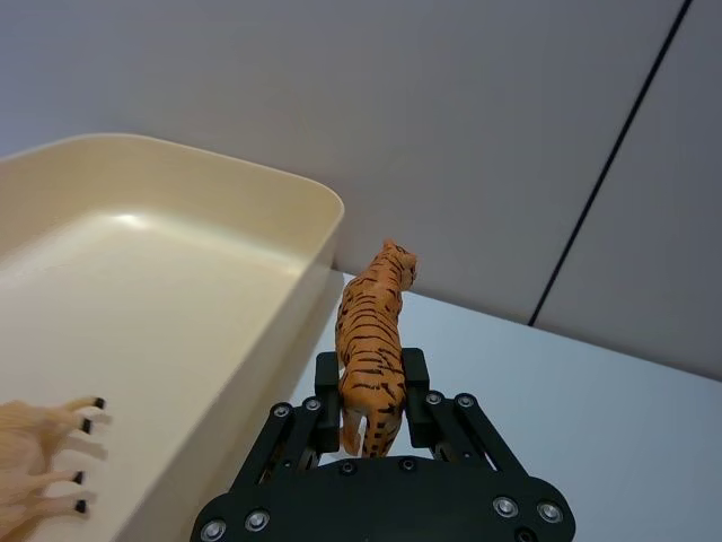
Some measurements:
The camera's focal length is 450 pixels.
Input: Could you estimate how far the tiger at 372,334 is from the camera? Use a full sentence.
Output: From the lens, the tiger at 372,334 is about 164 mm away.
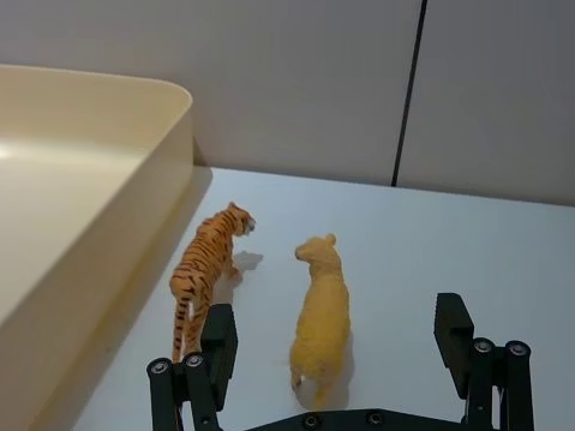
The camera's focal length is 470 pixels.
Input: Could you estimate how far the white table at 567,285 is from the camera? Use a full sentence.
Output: From the lens, the white table at 567,285 is about 337 mm away.
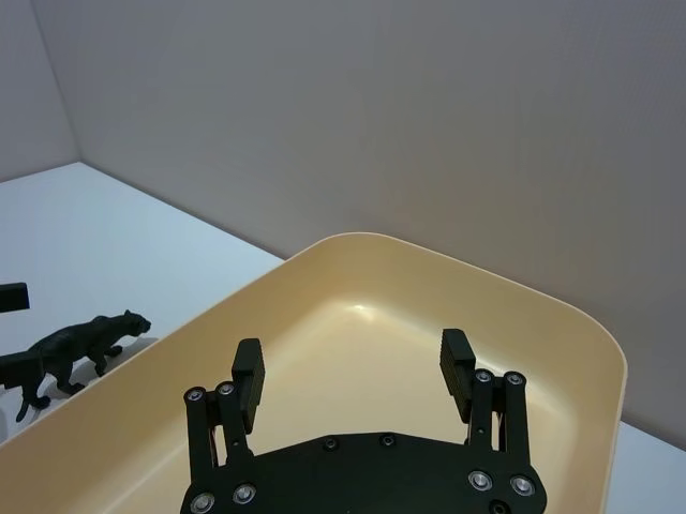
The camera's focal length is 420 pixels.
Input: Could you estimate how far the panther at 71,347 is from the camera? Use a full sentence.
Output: From the lens, the panther at 71,347 is about 318 mm away.
